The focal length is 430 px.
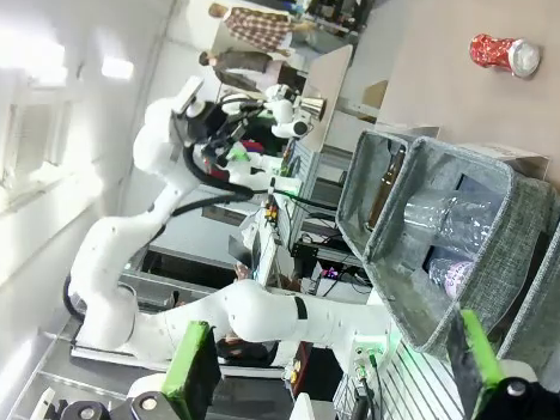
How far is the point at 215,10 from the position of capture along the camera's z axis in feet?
15.440

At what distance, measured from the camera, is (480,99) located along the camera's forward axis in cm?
62.0

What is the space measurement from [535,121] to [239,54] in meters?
4.611

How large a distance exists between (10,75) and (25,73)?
7.59 inches

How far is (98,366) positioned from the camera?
3.413 meters

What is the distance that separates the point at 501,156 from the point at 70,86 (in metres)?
3.559

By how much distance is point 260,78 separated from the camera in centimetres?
467.7

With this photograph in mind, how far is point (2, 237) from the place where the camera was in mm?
2576

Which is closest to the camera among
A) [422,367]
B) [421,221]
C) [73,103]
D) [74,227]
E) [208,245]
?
[421,221]

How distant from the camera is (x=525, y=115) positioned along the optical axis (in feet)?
1.634

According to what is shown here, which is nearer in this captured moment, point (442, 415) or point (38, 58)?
point (442, 415)

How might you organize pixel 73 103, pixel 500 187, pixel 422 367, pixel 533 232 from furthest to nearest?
pixel 73 103 → pixel 422 367 → pixel 500 187 → pixel 533 232

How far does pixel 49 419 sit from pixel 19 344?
9.974 ft

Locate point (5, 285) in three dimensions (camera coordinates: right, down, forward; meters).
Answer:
(-2.025, 0.544, 2.711)

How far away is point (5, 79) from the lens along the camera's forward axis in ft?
7.434

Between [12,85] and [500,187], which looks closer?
[500,187]

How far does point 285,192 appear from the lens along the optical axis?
2.313 metres

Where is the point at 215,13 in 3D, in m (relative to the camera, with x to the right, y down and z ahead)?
(-0.788, -2.296, 4.723)

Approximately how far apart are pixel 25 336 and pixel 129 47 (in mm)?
3129

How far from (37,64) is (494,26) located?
297.6 centimetres

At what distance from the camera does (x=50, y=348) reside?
3404 mm

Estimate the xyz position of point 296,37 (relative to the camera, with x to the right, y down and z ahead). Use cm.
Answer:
(15.7, -194.3, 463.8)

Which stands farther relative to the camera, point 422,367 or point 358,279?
point 358,279
